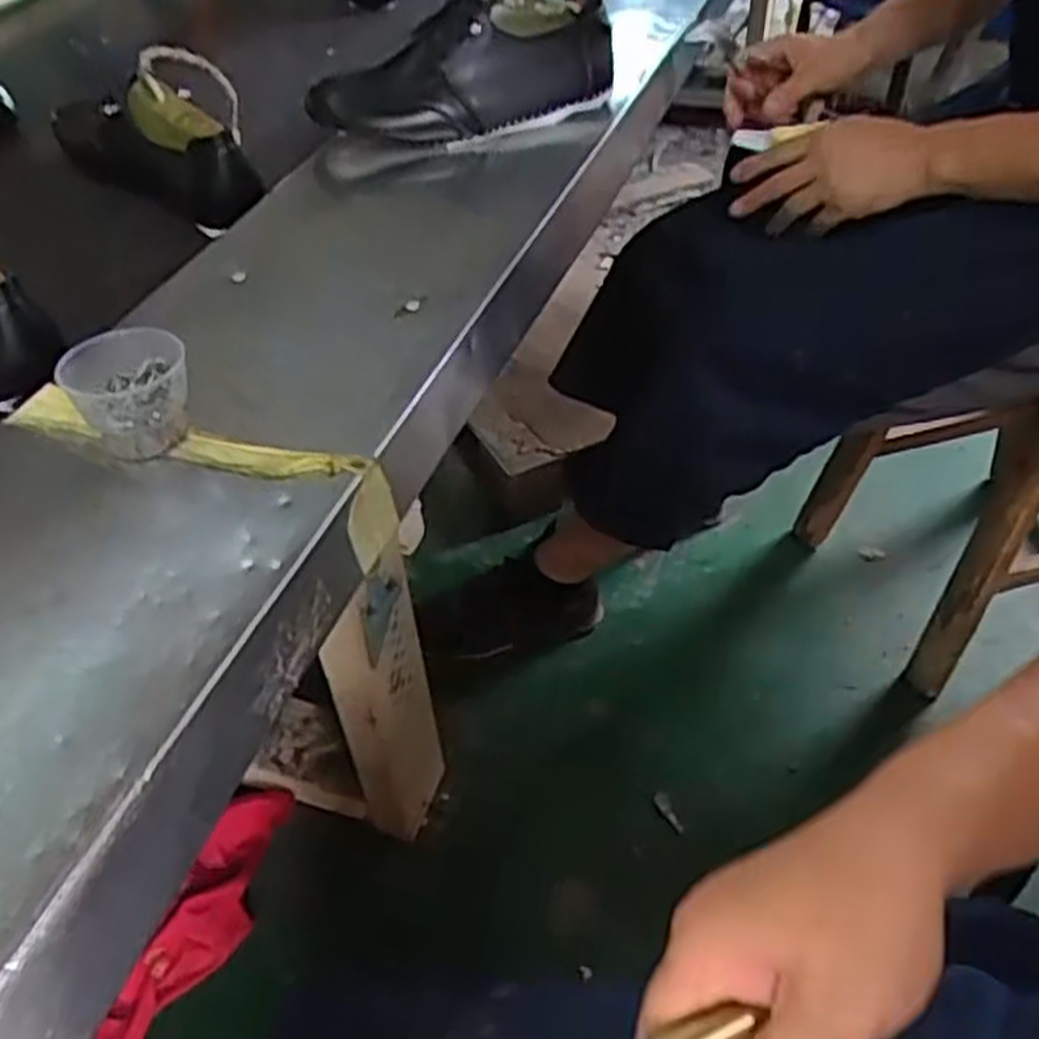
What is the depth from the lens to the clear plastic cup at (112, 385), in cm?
52.2
